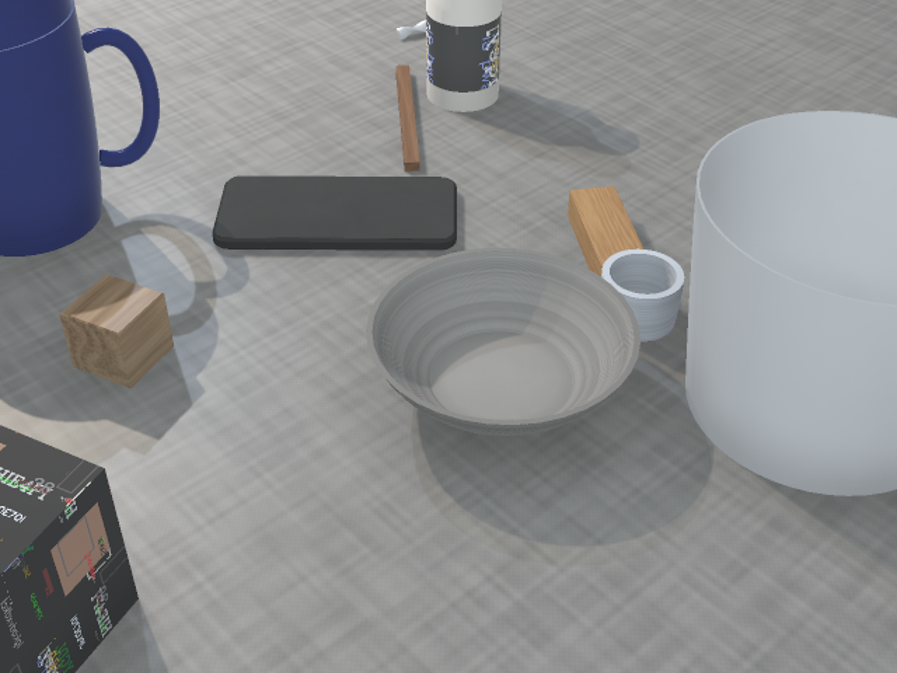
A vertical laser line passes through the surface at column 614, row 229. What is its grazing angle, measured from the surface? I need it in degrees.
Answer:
90
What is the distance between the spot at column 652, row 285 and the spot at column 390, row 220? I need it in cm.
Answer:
15.9
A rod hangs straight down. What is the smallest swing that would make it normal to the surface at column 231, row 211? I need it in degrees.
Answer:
0
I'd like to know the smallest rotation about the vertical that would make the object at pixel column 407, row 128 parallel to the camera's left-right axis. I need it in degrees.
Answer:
86
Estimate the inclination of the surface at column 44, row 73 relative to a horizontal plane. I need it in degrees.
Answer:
89
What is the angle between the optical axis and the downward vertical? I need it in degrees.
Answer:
50
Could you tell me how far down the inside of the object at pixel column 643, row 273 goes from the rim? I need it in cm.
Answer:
2.7
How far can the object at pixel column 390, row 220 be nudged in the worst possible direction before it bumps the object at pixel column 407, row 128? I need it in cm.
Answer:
1.7
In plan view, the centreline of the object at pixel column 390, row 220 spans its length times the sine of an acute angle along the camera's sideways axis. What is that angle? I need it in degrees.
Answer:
90
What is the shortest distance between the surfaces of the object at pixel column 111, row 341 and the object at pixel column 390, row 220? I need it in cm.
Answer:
8.3
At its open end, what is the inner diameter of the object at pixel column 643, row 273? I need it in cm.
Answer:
3.5
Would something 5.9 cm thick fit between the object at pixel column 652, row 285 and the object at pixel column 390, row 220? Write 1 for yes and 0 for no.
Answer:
1
